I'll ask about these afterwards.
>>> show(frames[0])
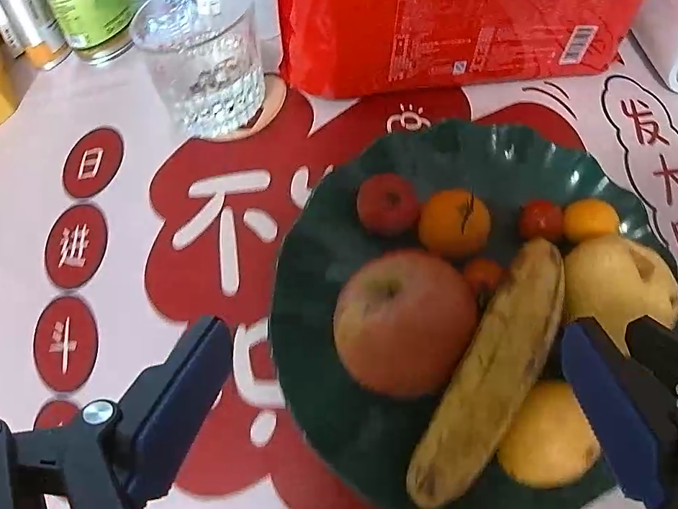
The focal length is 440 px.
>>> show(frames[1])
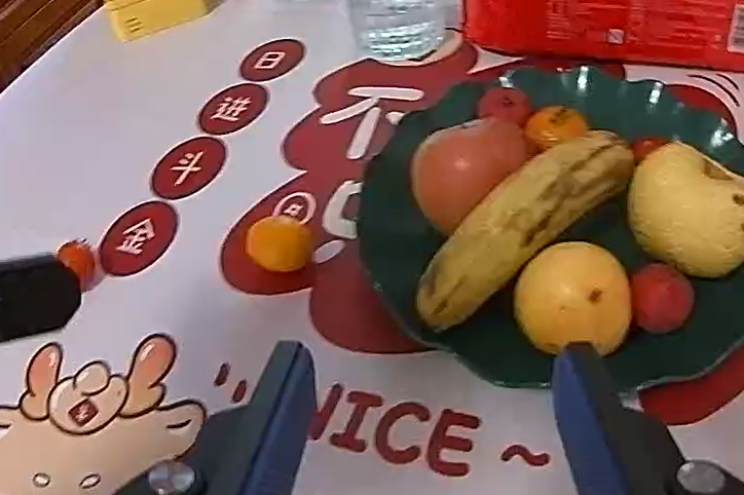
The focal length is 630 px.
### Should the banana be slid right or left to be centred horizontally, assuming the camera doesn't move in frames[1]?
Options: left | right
left

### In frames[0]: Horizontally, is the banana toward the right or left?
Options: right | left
right

